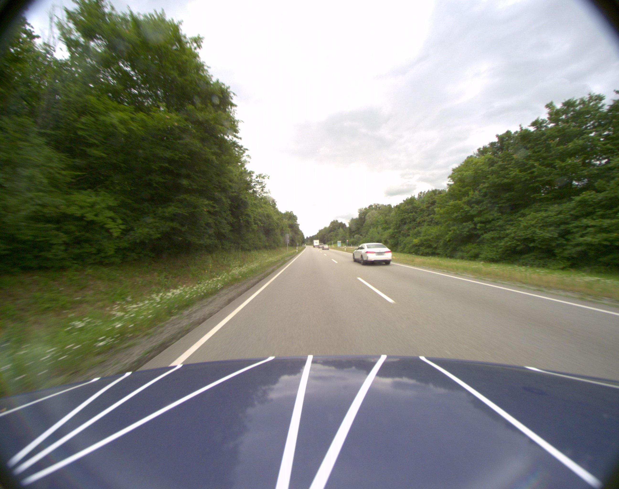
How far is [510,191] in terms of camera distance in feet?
71.8

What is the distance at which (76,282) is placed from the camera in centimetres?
645

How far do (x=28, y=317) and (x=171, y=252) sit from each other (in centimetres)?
545

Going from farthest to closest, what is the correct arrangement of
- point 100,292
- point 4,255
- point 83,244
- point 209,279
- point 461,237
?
1. point 461,237
2. point 209,279
3. point 83,244
4. point 100,292
5. point 4,255

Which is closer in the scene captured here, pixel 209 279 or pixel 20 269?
pixel 20 269

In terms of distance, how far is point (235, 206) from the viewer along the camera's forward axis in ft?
61.7

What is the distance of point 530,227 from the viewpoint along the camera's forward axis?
1573 centimetres

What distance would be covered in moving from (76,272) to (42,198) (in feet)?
7.20

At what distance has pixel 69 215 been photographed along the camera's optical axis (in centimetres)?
607

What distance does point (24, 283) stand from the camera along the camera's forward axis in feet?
18.2

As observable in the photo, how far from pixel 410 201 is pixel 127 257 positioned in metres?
45.2

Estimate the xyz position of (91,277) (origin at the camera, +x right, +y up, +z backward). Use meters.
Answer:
(-7.03, -0.98, -6.97)

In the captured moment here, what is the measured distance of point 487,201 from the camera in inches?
823

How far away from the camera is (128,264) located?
8291mm

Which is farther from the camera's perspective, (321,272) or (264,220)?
(264,220)

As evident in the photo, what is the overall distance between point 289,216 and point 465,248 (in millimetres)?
60413

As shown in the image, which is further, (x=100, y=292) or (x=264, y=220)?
(x=264, y=220)

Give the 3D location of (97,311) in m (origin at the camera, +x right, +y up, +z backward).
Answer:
(-5.79, -1.74, -5.90)

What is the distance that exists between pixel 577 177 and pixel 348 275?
1748 centimetres

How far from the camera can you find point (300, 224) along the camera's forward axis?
7994 centimetres

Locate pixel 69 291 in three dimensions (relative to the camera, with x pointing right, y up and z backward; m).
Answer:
(-6.72, -1.24, -6.05)

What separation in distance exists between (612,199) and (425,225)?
74.2 ft

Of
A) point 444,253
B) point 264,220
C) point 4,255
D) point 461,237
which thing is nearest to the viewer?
point 4,255
